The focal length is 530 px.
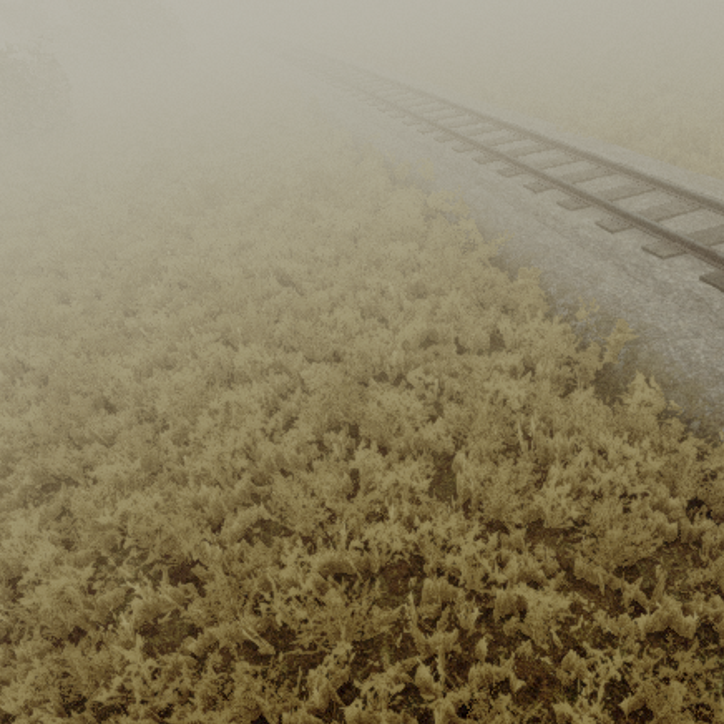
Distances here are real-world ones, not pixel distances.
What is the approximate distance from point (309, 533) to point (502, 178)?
940 cm

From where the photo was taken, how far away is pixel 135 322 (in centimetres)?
962

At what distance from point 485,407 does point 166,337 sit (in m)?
5.65

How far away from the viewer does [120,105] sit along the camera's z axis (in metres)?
27.2

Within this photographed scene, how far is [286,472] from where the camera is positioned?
6.51m

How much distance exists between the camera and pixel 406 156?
14679mm

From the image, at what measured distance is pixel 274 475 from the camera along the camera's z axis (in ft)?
19.5

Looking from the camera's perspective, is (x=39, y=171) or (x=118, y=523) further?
(x=39, y=171)

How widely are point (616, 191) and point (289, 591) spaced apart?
971 centimetres

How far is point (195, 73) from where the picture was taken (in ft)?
110

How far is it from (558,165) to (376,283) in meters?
5.92

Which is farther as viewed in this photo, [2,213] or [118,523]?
[2,213]

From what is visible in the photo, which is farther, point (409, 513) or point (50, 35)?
point (50, 35)

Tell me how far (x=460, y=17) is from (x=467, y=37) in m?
15.3

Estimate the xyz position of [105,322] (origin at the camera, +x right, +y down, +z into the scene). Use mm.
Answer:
(-4428, -667, 9830)

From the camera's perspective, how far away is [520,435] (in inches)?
230

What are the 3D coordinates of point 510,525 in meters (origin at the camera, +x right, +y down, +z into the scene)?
(1.49, 1.63, 5.13)

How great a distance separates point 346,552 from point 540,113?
16.8 metres

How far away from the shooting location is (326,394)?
6944mm

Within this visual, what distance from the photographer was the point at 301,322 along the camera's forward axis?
7883 millimetres

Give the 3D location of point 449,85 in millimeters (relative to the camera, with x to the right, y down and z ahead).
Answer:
(3857, -11937, 23065)

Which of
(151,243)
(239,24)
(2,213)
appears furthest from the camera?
(239,24)

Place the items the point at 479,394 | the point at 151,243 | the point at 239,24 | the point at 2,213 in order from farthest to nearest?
the point at 239,24 → the point at 2,213 → the point at 151,243 → the point at 479,394
